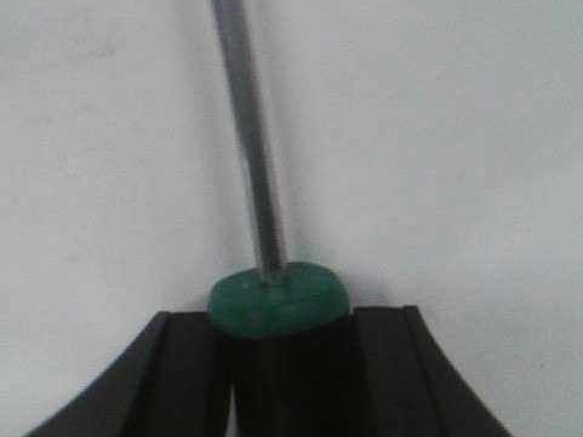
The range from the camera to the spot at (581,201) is 0.127 metres.
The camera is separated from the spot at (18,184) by 0.123 metres.
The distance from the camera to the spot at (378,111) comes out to 0.122 metres.
